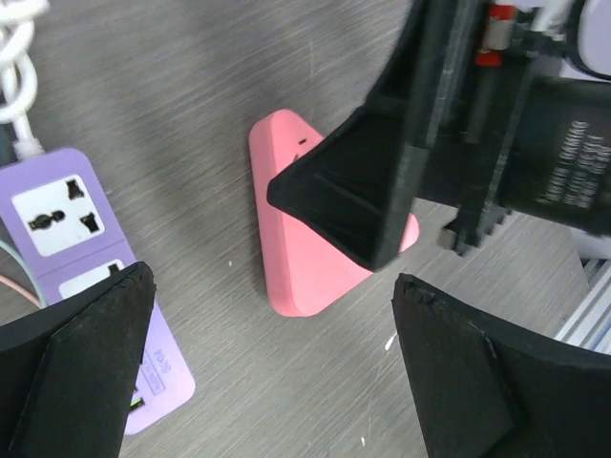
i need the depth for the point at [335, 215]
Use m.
Around 0.187 metres.

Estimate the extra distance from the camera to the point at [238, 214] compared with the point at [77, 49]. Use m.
It's 0.054 metres farther away.

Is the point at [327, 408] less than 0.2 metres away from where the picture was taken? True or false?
False.

